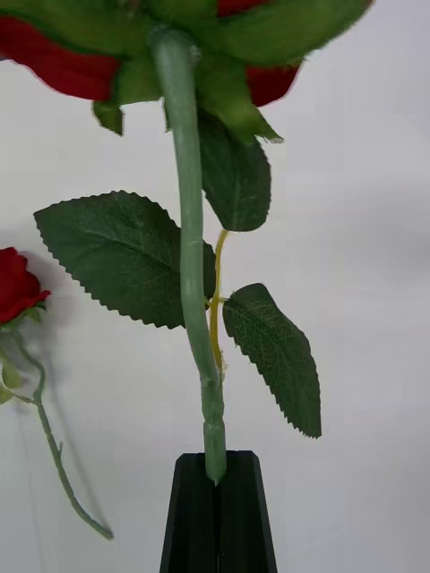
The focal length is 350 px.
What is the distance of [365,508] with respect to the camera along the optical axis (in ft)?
0.987

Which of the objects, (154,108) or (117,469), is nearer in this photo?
(154,108)

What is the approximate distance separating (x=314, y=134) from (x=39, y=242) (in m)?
0.269

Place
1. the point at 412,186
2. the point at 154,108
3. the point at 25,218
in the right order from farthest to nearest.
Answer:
the point at 25,218, the point at 154,108, the point at 412,186

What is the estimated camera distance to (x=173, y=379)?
1.071 ft

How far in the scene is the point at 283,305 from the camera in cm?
30.0

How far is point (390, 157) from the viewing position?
0.889ft

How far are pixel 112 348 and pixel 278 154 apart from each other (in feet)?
0.754

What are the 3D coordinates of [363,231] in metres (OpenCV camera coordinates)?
(0.122, -0.045, 0.280)

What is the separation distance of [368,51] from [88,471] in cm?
45.2

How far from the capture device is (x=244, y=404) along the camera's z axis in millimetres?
315

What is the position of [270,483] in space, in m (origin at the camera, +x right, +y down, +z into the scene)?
(0.054, 0.178, 0.317)

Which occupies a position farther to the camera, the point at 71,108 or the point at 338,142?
the point at 71,108

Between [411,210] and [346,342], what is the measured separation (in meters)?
0.116

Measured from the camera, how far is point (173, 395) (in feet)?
1.076

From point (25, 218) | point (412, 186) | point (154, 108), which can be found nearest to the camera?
point (412, 186)

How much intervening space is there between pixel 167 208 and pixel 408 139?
0.656ft

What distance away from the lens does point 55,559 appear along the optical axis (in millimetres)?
375

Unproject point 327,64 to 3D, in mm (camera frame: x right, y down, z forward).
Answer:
(92, -176, 274)

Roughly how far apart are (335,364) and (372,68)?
0.236 m

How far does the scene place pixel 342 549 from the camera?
30.8 centimetres

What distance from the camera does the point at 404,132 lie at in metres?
0.267

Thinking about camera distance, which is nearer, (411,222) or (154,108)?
(411,222)
